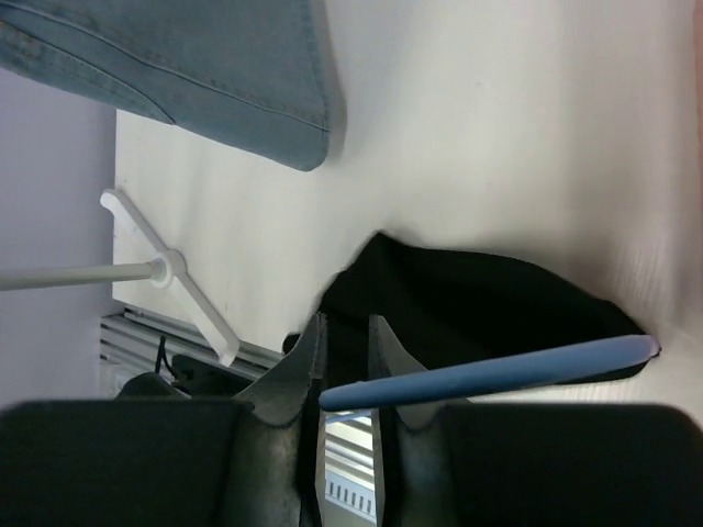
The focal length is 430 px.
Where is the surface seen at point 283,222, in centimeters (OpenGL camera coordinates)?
(-9.3, 5.9, -55.4)

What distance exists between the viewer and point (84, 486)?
0.100ft

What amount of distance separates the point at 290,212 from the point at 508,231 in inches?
10.50

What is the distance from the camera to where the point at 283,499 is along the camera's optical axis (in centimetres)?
6.1

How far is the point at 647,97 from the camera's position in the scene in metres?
0.354

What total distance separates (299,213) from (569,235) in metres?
0.308

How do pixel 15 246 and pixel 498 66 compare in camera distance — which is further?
pixel 15 246

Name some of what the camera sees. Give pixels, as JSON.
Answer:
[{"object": "wire", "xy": [494, 372]}]

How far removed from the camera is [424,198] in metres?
0.456

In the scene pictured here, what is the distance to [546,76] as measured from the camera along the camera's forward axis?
39.0 centimetres

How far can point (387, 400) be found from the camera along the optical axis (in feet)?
0.261

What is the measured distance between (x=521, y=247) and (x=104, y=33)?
36.6 cm

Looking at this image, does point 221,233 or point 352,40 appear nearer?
point 352,40

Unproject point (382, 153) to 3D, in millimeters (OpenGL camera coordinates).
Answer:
(30, 128, -477)

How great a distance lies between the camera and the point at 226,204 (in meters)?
0.602

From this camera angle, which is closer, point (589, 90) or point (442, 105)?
point (589, 90)

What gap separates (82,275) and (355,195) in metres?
0.359

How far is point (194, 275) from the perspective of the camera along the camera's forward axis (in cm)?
64.5
